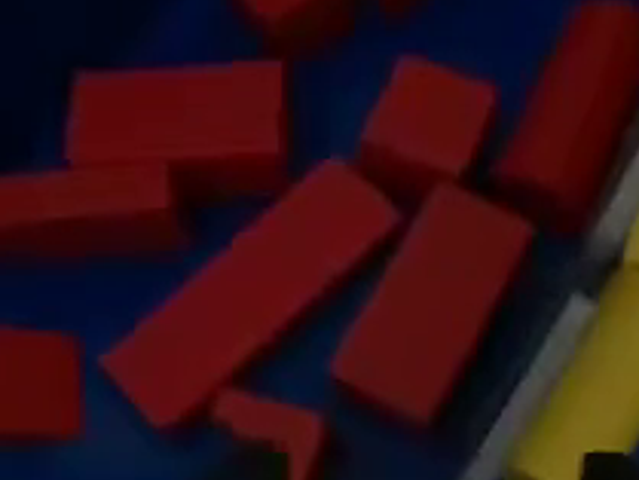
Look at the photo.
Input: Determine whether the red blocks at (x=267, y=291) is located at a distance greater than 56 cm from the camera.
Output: no
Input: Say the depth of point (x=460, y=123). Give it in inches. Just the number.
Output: 10.8
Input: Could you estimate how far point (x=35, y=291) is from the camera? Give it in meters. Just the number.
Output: 0.304
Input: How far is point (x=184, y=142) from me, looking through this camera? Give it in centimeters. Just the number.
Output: 28.3
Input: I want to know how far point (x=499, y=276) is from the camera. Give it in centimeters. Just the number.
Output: 25.7
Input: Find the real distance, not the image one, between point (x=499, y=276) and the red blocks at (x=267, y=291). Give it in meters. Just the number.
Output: 0.063
